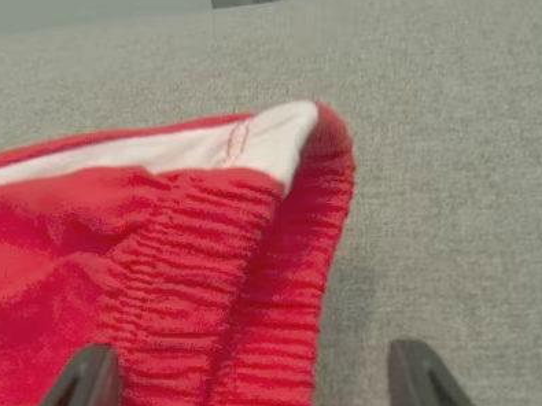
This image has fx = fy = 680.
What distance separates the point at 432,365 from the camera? It's roughly 9.8 cm from the lens.
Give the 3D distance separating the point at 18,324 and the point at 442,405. Close to 8.2 cm.
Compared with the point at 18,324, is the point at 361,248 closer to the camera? no
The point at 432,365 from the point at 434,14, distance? It comes to 21.1 cm.
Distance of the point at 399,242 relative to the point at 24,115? They're about 15.7 cm apart.
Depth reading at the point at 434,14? The depth is 28.2 cm.
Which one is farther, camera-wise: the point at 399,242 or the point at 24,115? It's the point at 24,115.
